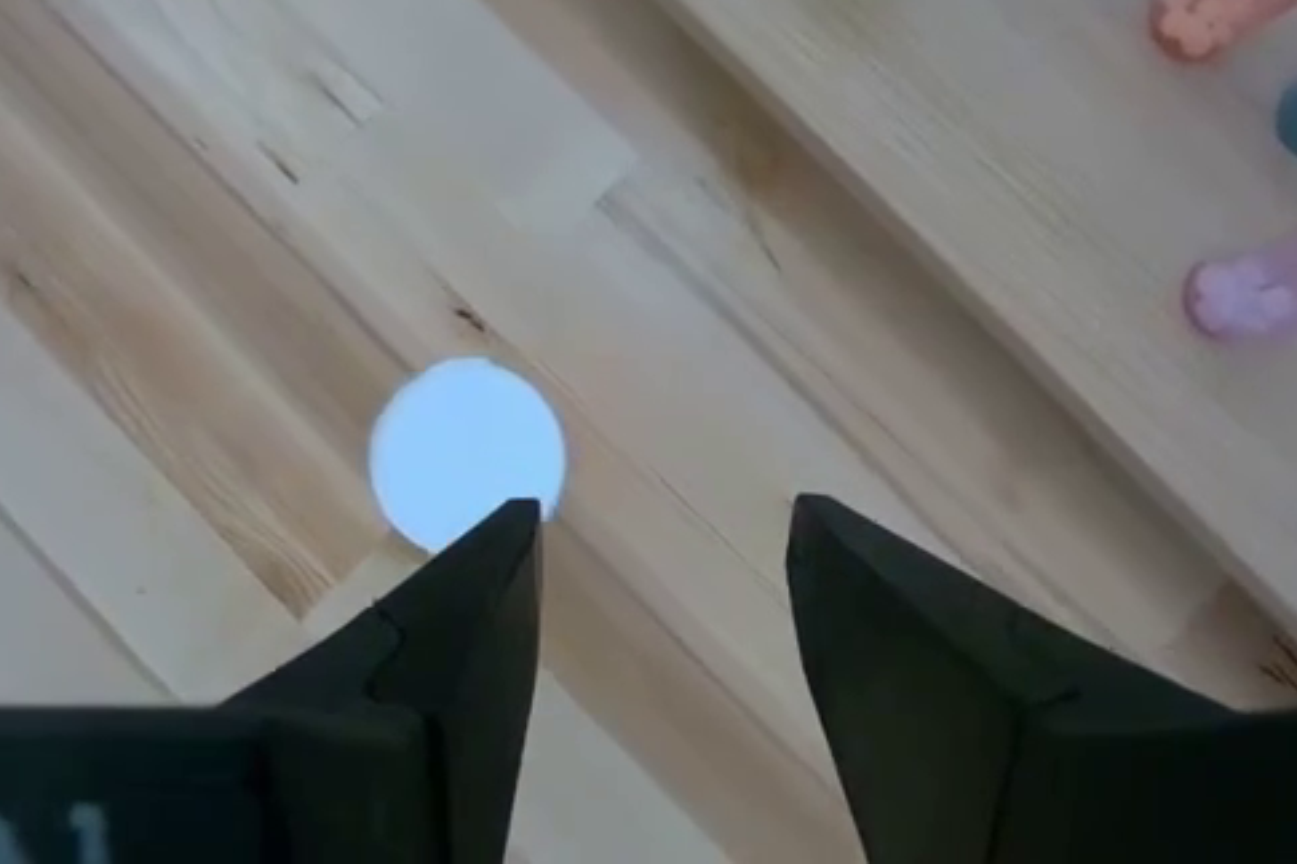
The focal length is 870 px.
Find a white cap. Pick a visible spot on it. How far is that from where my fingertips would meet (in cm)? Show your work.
Where the fingertips would meet: pixel (672, 537), depth ≈ 10.9 cm
White cap: pixel (469, 456), depth ≈ 19.9 cm
Forward = object depth - fingertip depth = 19.9 - 10.9 = 9.0 cm
Right of the fingertips ≈ -3.8 cm
Down from the fingertips ≈ -0.3 cm
Total distance = √(forward² + right² + down²) = √(9.0² + (-3.8)² + (-0.3)²) = 9.8 cm
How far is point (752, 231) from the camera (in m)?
0.265
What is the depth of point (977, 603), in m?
0.075
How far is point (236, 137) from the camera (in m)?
0.273
